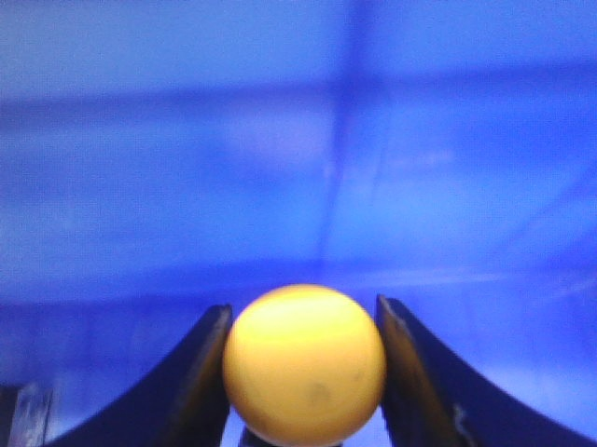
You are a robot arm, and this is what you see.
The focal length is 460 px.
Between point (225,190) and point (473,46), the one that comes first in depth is point (473,46).
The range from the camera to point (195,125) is 93 mm.
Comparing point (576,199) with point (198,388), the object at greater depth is point (576,199).
